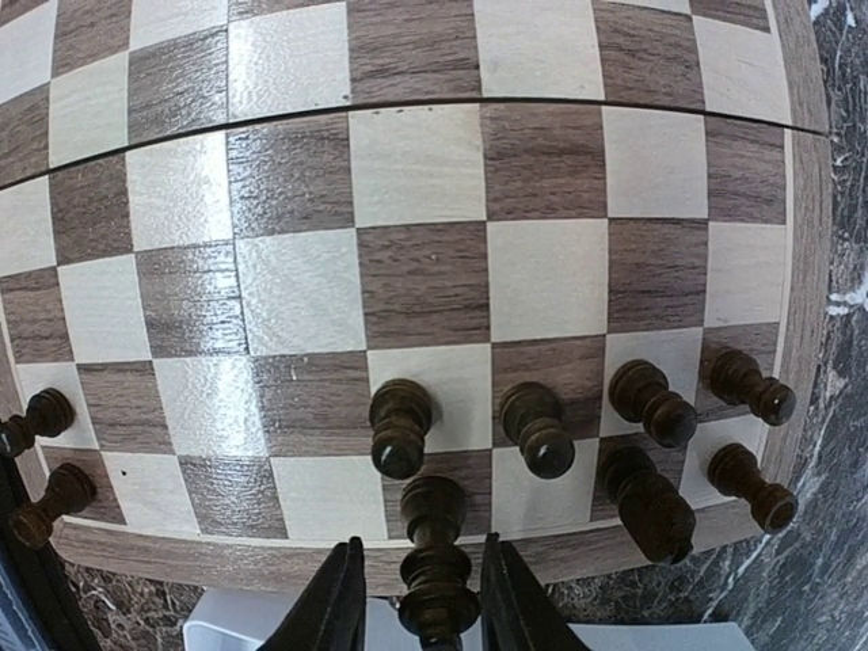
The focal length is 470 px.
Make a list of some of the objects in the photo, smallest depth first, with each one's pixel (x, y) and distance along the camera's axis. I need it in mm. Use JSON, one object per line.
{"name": "dark wooden chess piece", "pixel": [438, 606], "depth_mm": 78}
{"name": "dark wooden chess piece", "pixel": [662, 525], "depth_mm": 91}
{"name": "dark wooden chess piece", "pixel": [400, 415], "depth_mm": 103}
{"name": "dark wooden chess piece", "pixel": [530, 417], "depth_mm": 104}
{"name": "dark wooden chess piece", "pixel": [639, 391], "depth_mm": 106}
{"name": "dark wooden chess piece", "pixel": [735, 377], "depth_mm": 108}
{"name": "dark wooden chess piece", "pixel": [48, 414], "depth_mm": 109}
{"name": "wooden chessboard", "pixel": [220, 313], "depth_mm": 111}
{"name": "dark wooden chess piece", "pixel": [734, 471], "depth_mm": 115}
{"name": "dark wooden chess piece", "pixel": [69, 490], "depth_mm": 116}

